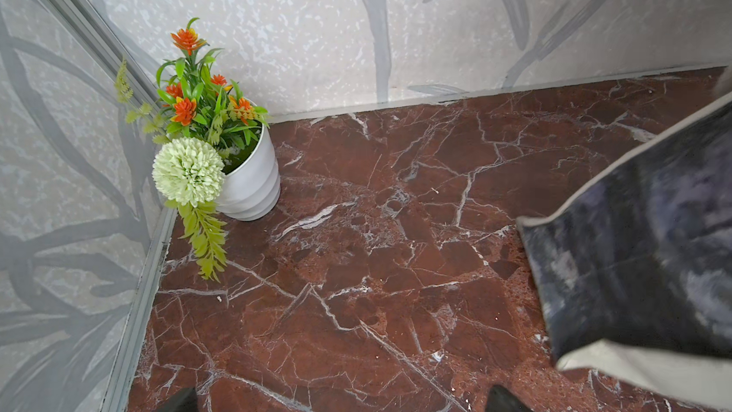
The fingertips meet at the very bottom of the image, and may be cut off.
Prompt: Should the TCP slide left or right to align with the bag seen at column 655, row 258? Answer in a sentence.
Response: Relative to my fingers, the bag seen at column 655, row 258 is on my right.

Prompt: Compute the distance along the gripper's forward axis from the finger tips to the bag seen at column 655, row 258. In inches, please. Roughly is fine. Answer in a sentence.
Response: Along the tool axis, the bag seen at column 655, row 258 sits beyond the tool tip by 5 inches.

